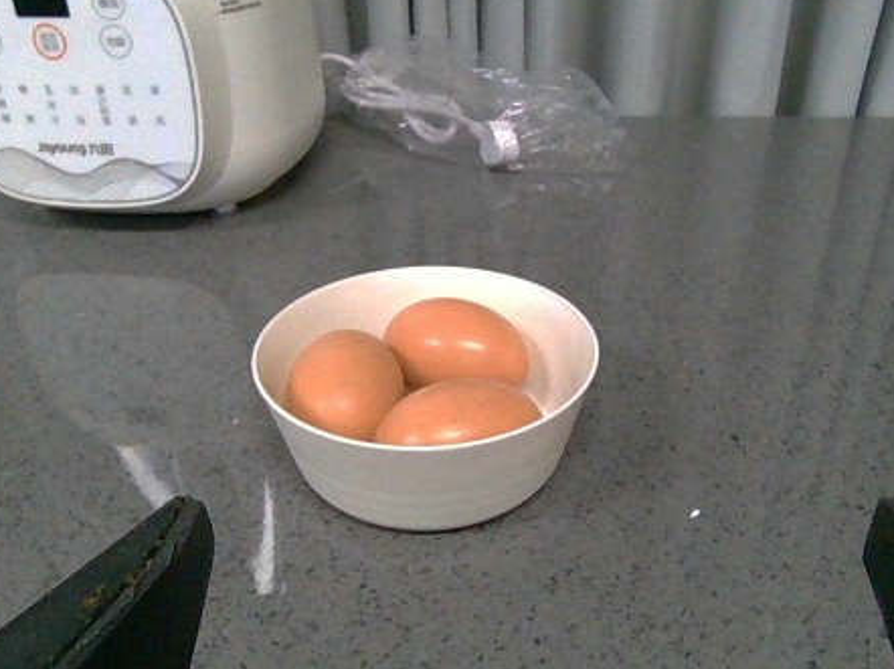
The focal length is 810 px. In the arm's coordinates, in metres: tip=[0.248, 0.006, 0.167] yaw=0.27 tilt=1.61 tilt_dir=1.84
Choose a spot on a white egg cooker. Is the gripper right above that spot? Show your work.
White egg cooker: pixel (114, 29)
Spot straight below the gripper: below the image
Gap right in the image ≈ -0.184 m
Gap up in the image ≈ 0.357 m
Image right, in the arm's axes = (cos(yaw), sin(yaw)) = (cos(0.27), sin(0.27)) = (0.964, 0.267)
Image up, in the arm's axes = (-sin(yaw), cos(yaw)) = (-0.267, 0.964)
Move = gap right · image right + gap up · image up = -0.184 · (0.964, 0.267) + 0.357 · (-0.267, 0.964) = (-0.273, 0.295) m
Target = tip + move = (0.248, 0.006) + (-0.273, 0.295) = (-0.025, 0.301) m
Length of the move = √((-0.273)² + 0.295²) = 0.402 m
Lined up (within 0.02 m)? 0.402 ≥ 0.02, so no
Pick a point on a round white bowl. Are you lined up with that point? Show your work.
Round white bowl: pixel (427, 469)
Spot straight below the gripper: below the image
Gap right in the image ≈ -0.019 m
Gap up in the image ≈ 0.110 m
Image right, in the arm's axes = (cos(yaw), sin(yaw)) = (cos(0.27), sin(0.27)) = (0.964, 0.267)
Image up, in the arm's axes = (-sin(yaw), cos(yaw)) = (-0.267, 0.964)
Move = gap right · image right + gap up · image up = -0.019 · (0.964, 0.267) + 0.110 · (-0.267, 0.964) = (-0.048, 0.101) m
Target = tip + move = (0.248, 0.006) + (-0.048, 0.101) = (0.200, 0.107) m
Length of the move = √((-0.048)² + 0.101²) = 0.112 m
Lined up (within 0.02 m)? 0.112 ≥ 0.02, so no
